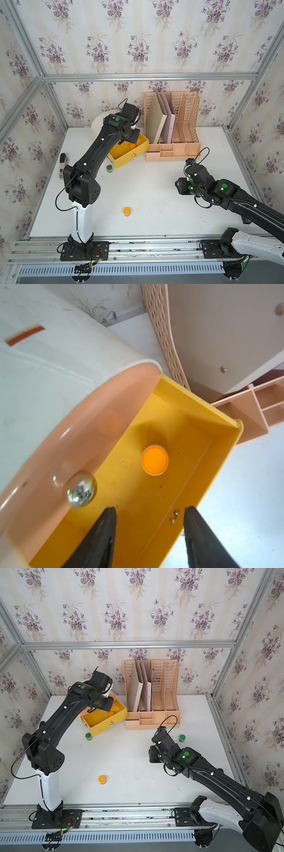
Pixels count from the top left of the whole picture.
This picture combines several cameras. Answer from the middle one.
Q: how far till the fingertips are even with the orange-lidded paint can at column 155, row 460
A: It's 0.087 metres.
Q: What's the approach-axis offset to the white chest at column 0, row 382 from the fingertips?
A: Still 0.024 metres.
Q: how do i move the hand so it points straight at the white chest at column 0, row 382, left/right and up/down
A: About 0.081 metres to the left and 0.068 metres up.
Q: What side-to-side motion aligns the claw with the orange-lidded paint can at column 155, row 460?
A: 0.005 metres to the right, roughly.
